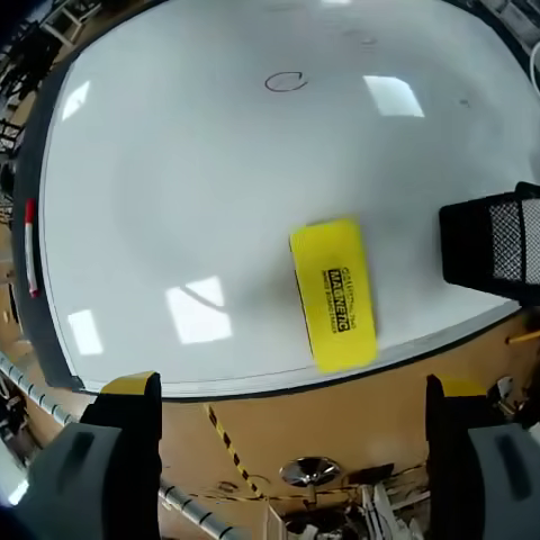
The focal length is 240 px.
Question: What is the distance between the camera and the yellow eraser seen at <329, 258> (centimeters)? Roughly is fine. Spell it out.
Answer: Sixteen centimetres

Question: How wide is the yellow eraser seen at <329, 258>, for grasping purposes (centimeters)? Roughly is fine. Spell it out.
Answer: Five centimetres

